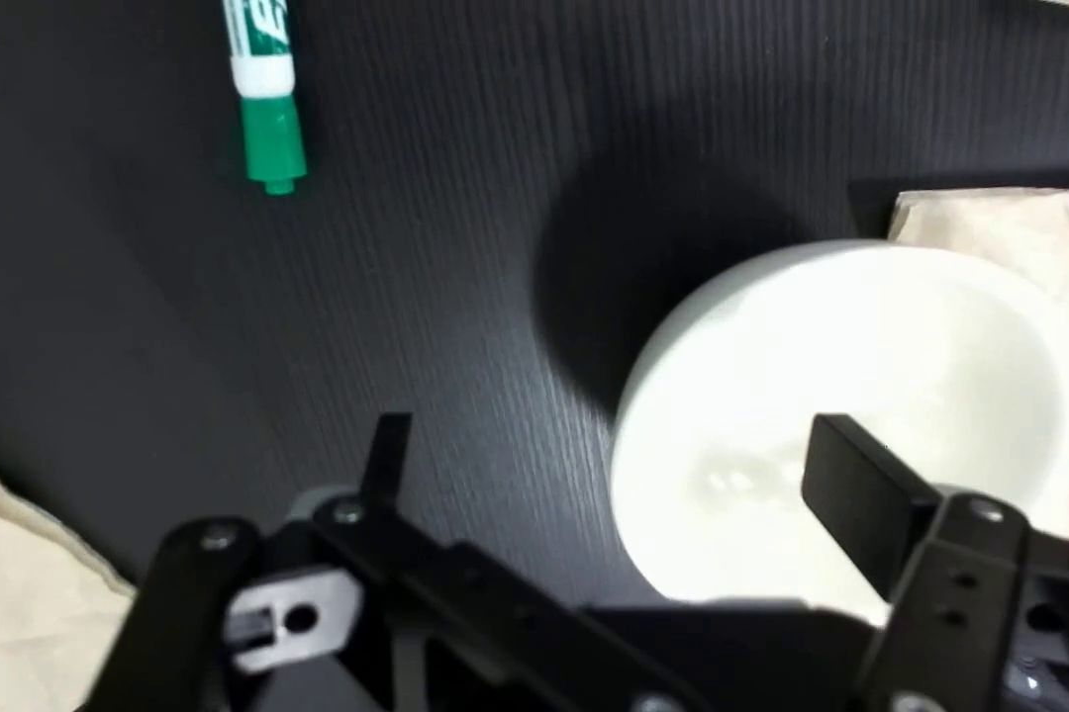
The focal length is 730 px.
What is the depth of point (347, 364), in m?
0.26
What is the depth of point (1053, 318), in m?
0.19
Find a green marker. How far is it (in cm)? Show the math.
Location: (273, 144)
Endpoints: (241, 99), (291, 92)
Size in pixels = √((291 - 241)² + (99 - 92)²) = 50 px
Actual size ≈ 1.4 cm
Depth = focal length × actual size / size in pixels = 730 × 1.4 / 50 = 20.4 cm
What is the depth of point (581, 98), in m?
0.22
